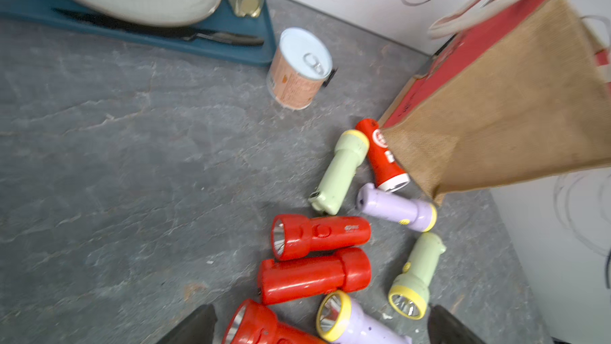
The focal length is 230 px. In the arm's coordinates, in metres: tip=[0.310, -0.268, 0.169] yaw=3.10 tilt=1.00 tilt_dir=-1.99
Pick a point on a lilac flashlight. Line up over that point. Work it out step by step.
Lilac flashlight: at (347, 327)
Where the gripper would land: (249, 303)
Error right in the picture ~ 0.095 m
Error up in the picture ~ -0.021 m
Picture right, in the arm's axes = (cos(yaw), sin(yaw)) = (cos(3.10), sin(3.10)) = (-0.999, 0.042)
Picture up, in the arm's axes = (-sin(yaw), cos(yaw)) = (-0.042, -0.999)
Move = error right * picture right + error up * picture up = 0.095 * (-0.999, 0.042) + (-0.021) * (-0.042, -0.999) = (-0.094, 0.025) m
Goal = tip + move = (0.310, -0.268) + (-0.094, 0.025) = (0.216, -0.243) m
Distance to move = sqrt((-0.094)**2 + 0.025**2) = 0.097 m
Lined up to begin with (within 0.02 m)? 0.097 >= 0.02, so no
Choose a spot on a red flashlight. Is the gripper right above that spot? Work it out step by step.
Red flashlight: at (302, 235)
Where the gripper would land: (249, 303)
Error right in the picture ~ 0.042 m
Error up in the picture ~ 0.058 m
Picture right, in the arm's axes = (cos(yaw), sin(yaw)) = (cos(3.10), sin(3.10)) = (-0.999, 0.042)
Picture up, in the arm's axes = (-sin(yaw), cos(yaw)) = (-0.042, -0.999)
Move = error right * picture right + error up * picture up = 0.042 * (-0.999, 0.042) + 0.058 * (-0.042, -0.999) = (-0.044, -0.056) m
Goal = tip + move = (0.310, -0.268) + (-0.044, -0.056) = (0.266, -0.324) m
Distance to move = sqrt((-0.044)**2 + (-0.056)**2) = 0.071 m
Lined up (within 0.02 m)? 0.071 >= 0.02, so no
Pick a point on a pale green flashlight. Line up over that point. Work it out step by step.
Pale green flashlight: at (409, 288)
Where the gripper would land: (249, 303)
Error right in the picture ~ 0.190 m
Error up in the picture ~ 0.014 m
Picture right, in the arm's axes = (cos(yaw), sin(yaw)) = (cos(3.10), sin(3.10)) = (-0.999, 0.042)
Picture up, in the arm's axes = (-sin(yaw), cos(yaw)) = (-0.042, -0.999)
Move = error right * picture right + error up * picture up = 0.190 * (-0.999, 0.042) + 0.014 * (-0.042, -0.999) = (-0.190, -0.006) m
Goal = tip + move = (0.310, -0.268) + (-0.190, -0.006) = (0.120, -0.274) m
Distance to move = sqrt((-0.190)**2 + (-0.006)**2) = 0.190 m
Lined up to begin with (within 0.02 m)? 0.190 >= 0.02, so no
